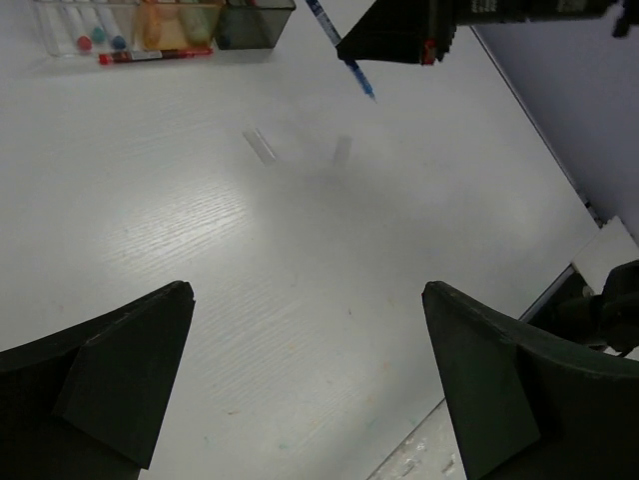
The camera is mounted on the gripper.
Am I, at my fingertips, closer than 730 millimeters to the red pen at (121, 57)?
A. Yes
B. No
A
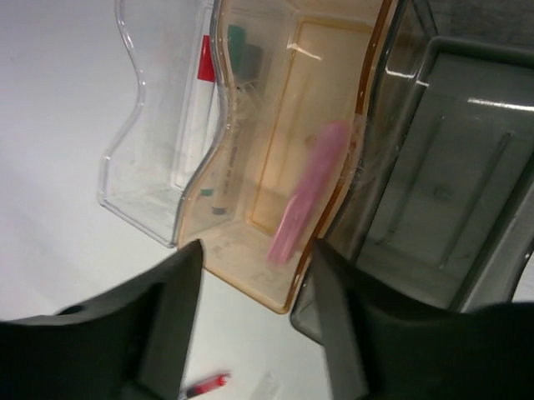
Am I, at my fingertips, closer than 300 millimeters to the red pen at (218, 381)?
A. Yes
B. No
A
